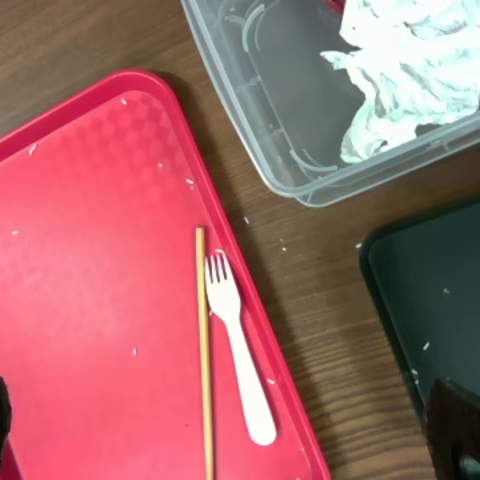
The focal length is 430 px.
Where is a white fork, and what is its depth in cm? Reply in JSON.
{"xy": [224, 299], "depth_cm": 35.2}
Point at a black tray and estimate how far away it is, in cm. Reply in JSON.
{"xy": [443, 259], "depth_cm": 32.0}
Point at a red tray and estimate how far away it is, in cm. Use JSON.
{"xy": [58, 219], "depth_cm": 40.0}
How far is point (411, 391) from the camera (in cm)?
32.6
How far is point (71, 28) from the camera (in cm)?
39.8
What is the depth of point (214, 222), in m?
0.362
